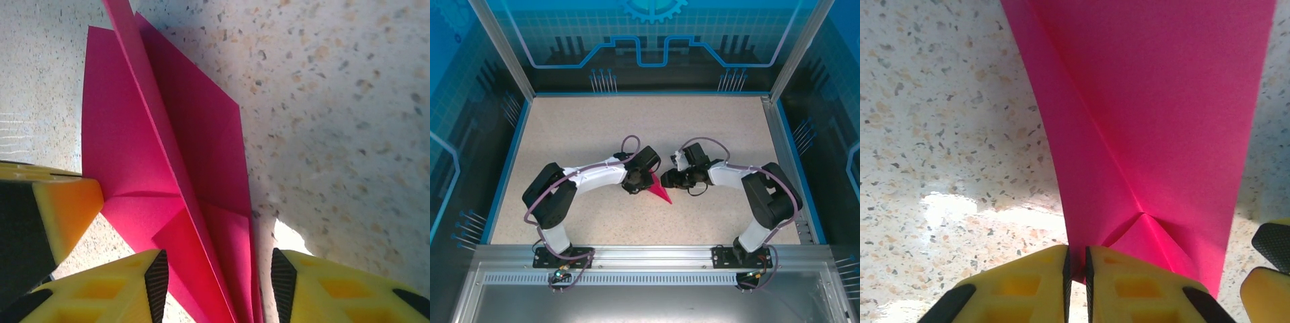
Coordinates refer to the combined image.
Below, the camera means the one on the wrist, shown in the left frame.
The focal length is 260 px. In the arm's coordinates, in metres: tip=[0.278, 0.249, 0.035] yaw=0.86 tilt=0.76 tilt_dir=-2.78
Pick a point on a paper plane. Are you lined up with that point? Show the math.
Paper plane: pixel (135, 155)
Spot straight below the gripper: (261, 237)
Gap right in the image ≈ -0.063 m
Gap up in the image ≈ 0.034 m
Image right, in the arm's axes = (cos(yaw), sin(yaw)) = (cos(0.86), sin(0.86)) = (0.652, 0.758)
Image up, in the arm's axes = (-sin(yaw), cos(yaw)) = (-0.758, 0.652)
Move = gap right · image right + gap up · image up = -0.063 · (0.652, 0.758) + 0.034 · (-0.758, 0.652) = (-0.067, -0.026) m
Goal = tip + move = (0.278, 0.249) + (-0.067, -0.026) = (0.211, 0.223) m
Distance to move = √((-0.067)² + (-0.026)²) = 0.072 m
Lined up (within 0.02 m)? 0.072 ≥ 0.02, so no
